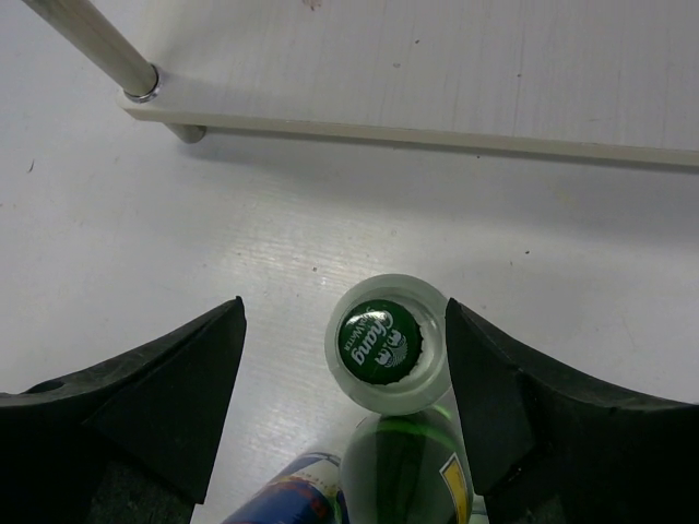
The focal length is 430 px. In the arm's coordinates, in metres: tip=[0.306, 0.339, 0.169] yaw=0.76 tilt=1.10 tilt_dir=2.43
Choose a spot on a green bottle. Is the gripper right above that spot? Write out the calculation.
Green bottle: at (399, 471)
Spot straight below the gripper: (343, 313)
Offset right in the image ≈ 0.015 m
Offset up in the image ≈ -0.058 m
Image right, in the arm's axes = (cos(yaw), sin(yaw)) = (cos(0.76), sin(0.76)) = (0.725, 0.689)
Image up, in the arm's axes = (-sin(yaw), cos(yaw)) = (-0.689, 0.725)
Move = offset right × image right + offset up × image up = 0.015 × (0.725, 0.689) + (-0.058) × (-0.689, 0.725) = (0.051, -0.032) m
Goal = tip + move = (0.306, 0.339) + (0.051, -0.032) = (0.357, 0.307) m
Distance to move = √(0.051² + (-0.032)²) = 0.060 m
Lined up (within 0.02 m)? 0.060 ≥ 0.02, so no
